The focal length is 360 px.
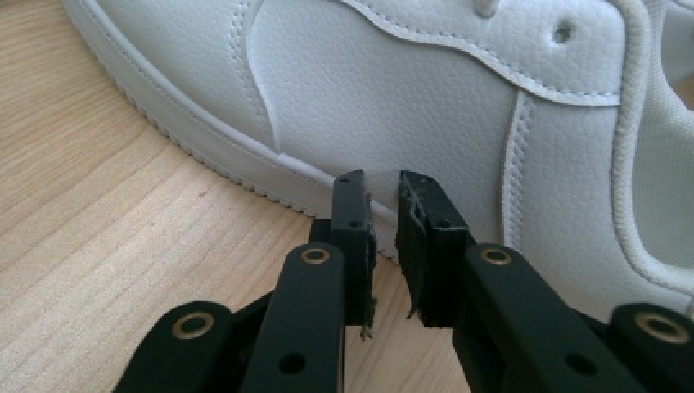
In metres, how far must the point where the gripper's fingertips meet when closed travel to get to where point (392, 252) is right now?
0.023

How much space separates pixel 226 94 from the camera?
92mm

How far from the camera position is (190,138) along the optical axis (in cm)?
11.4

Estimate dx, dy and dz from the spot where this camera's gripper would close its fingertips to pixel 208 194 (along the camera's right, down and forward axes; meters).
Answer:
(-0.061, -0.007, 0.019)

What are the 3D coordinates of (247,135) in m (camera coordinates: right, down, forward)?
(-0.028, -0.018, 0.103)

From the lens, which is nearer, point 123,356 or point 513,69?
point 513,69

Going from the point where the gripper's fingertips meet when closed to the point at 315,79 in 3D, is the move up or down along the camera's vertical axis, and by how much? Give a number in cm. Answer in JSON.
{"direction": "up", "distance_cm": 3.5}

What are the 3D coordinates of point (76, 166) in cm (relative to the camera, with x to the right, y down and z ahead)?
(-9.2, -1.0, 12.0)

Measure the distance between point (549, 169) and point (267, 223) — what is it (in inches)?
3.78

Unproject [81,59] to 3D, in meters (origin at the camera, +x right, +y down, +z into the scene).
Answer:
(-0.101, -0.052, 0.134)

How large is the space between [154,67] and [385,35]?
0.210ft

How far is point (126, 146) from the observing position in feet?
0.419

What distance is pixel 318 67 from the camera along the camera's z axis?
0.275 feet

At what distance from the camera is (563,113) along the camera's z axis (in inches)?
2.62

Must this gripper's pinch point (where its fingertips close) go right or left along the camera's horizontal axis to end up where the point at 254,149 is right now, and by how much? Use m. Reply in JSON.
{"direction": "left", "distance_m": 0.038}

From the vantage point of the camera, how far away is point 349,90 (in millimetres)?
84

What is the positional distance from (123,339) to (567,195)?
0.126 metres

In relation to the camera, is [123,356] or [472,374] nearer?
[472,374]

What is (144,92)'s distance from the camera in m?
0.104

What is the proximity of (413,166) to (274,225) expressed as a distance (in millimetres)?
68

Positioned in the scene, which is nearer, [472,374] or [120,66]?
[472,374]

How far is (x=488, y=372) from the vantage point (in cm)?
6.5

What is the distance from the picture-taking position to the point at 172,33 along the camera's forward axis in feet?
0.290

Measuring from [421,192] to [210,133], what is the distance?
0.063 m

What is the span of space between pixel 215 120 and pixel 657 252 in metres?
0.114
